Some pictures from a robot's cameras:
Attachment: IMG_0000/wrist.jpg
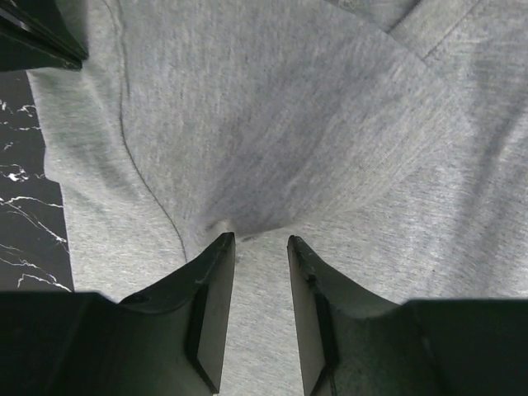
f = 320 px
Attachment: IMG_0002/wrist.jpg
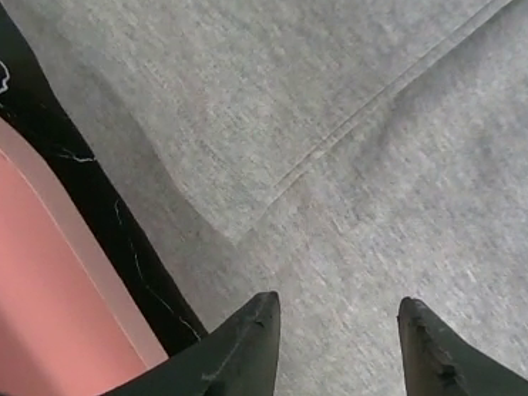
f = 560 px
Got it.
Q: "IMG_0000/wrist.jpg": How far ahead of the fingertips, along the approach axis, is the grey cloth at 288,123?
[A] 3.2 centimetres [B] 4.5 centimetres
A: B
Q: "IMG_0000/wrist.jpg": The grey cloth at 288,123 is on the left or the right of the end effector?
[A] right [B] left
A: A
